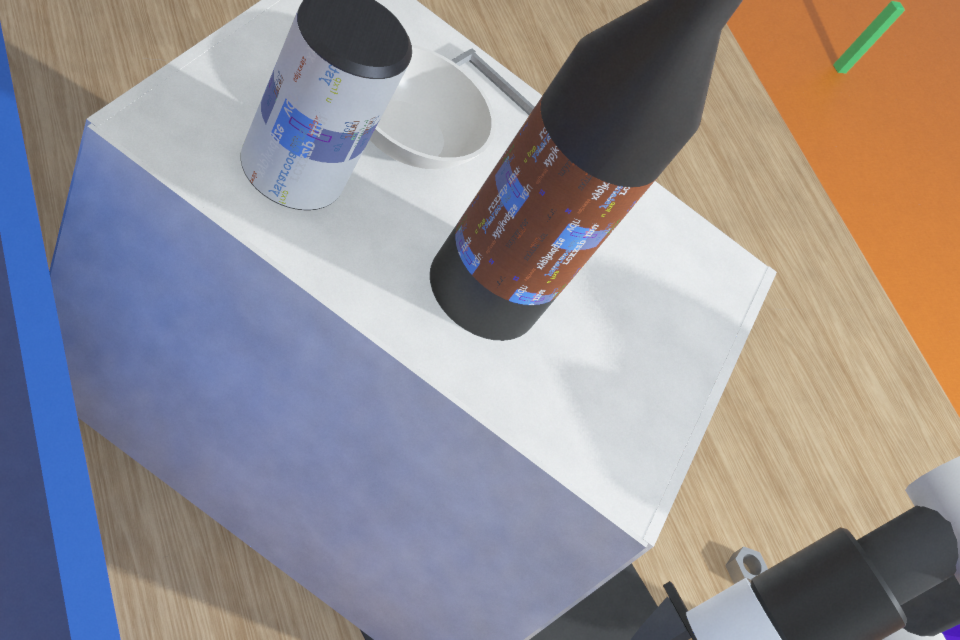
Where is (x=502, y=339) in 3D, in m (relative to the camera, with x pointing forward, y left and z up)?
(0.688, -0.014, -0.012)

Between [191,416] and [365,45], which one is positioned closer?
[365,45]

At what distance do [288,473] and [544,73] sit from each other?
747 mm

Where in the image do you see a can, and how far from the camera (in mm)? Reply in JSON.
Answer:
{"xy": [324, 100], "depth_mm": 602}

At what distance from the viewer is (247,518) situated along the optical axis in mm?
828

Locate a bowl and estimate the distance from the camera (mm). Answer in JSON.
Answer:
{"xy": [435, 115], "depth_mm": 772}

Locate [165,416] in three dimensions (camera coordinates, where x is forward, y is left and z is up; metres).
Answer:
(0.794, 0.224, -0.069)

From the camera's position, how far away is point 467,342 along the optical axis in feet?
2.218

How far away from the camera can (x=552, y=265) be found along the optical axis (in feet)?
2.062

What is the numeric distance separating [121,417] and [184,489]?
0.239 feet

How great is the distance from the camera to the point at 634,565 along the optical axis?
3.285ft

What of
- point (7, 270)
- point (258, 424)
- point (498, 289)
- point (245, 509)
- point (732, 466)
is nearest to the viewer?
point (7, 270)

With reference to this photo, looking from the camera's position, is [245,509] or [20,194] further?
[245,509]

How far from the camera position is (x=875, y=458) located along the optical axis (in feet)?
4.018

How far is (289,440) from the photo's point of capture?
743mm

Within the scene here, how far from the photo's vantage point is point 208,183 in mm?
658

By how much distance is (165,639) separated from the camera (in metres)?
0.788

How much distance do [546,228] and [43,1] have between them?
27.63 inches

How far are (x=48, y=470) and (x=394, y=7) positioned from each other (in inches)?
17.98
